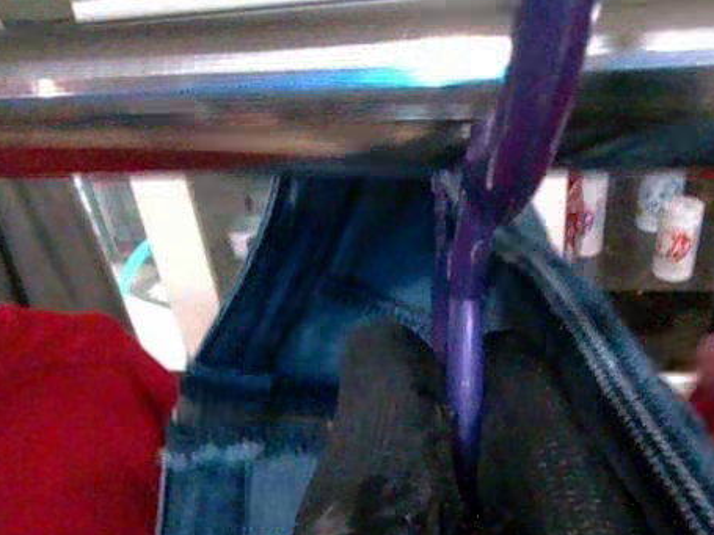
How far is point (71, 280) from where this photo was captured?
1097 mm

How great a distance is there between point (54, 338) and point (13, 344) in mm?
24

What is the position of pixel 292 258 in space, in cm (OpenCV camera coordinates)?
(-1.8, -0.3, 18.0)

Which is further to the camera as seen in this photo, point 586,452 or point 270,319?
point 270,319

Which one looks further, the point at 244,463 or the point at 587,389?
the point at 244,463

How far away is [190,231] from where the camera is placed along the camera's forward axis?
28.71 inches

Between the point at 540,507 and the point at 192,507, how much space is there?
6.86 inches

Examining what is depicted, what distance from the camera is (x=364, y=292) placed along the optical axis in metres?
0.188

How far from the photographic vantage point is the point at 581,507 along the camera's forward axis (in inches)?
2.29

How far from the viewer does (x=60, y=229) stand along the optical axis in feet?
3.469

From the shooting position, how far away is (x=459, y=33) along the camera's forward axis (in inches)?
3.15

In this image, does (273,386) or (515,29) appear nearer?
(515,29)

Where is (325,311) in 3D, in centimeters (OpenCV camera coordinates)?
(-1.0, 1.3, 19.3)

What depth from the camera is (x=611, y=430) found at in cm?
8.5

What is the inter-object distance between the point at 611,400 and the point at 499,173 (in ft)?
0.126

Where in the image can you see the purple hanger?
(521,115)

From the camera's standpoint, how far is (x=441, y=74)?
0.080 metres
